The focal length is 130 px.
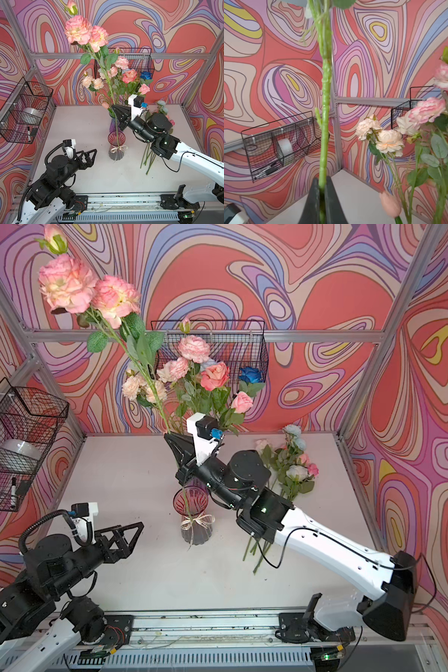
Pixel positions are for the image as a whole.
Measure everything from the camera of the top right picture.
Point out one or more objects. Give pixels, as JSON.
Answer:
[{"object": "tall pink-bloomed stem", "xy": [325, 97]}]

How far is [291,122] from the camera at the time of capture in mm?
654

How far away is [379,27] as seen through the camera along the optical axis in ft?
1.893

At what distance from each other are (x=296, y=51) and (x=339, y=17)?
0.304 metres

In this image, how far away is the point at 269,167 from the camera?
496 millimetres

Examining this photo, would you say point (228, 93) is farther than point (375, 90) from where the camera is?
No

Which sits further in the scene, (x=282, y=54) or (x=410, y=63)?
(x=282, y=54)

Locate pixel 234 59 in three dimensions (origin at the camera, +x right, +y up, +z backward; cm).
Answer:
(-41.6, 20.0, -45.9)

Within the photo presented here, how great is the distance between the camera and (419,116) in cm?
25.5

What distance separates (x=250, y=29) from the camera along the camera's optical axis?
488mm

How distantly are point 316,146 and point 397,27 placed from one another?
683 mm

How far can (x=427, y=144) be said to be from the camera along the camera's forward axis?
28.0cm

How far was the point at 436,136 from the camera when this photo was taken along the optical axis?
0.846ft

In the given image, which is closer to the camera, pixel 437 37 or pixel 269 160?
pixel 437 37

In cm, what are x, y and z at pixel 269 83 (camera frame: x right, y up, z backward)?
(-31.8, 12.6, -56.0)

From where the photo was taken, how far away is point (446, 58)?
0.833 ft

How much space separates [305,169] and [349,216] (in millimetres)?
320

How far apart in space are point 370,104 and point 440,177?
41.6 centimetres
